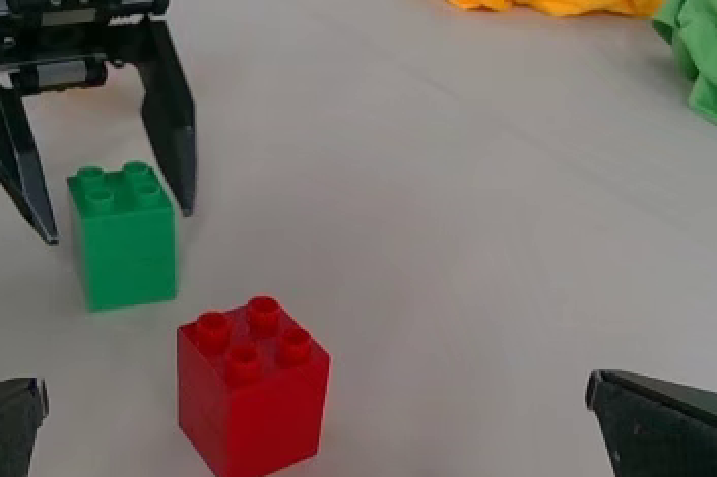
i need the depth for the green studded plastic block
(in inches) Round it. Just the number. 10
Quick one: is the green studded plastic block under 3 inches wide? Yes.
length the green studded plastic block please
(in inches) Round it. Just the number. 2
